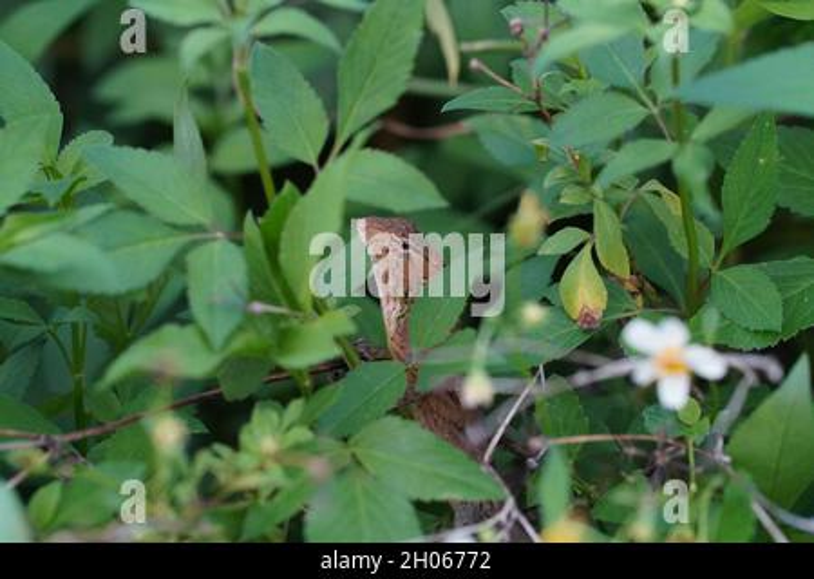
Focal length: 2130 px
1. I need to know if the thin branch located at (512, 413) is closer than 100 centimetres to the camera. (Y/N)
Y
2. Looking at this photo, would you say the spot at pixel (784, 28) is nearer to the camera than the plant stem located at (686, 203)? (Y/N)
N
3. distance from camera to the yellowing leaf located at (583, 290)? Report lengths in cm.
72 centimetres
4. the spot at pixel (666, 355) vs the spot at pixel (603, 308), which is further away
the spot at pixel (603, 308)
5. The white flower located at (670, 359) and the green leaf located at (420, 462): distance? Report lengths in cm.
8 centimetres
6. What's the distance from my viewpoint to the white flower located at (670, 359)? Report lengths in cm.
63 centimetres
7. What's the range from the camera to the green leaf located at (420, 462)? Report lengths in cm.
65 centimetres
